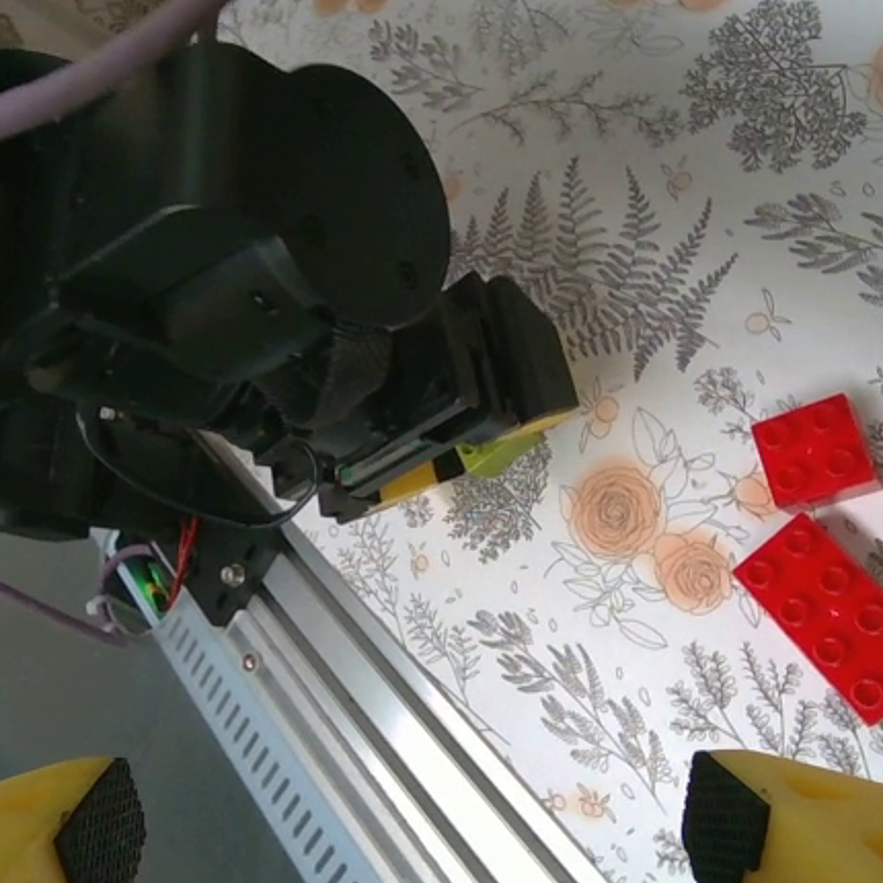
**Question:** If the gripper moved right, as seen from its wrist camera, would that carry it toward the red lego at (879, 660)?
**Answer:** Yes

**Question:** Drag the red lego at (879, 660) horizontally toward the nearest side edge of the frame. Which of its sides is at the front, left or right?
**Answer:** Right

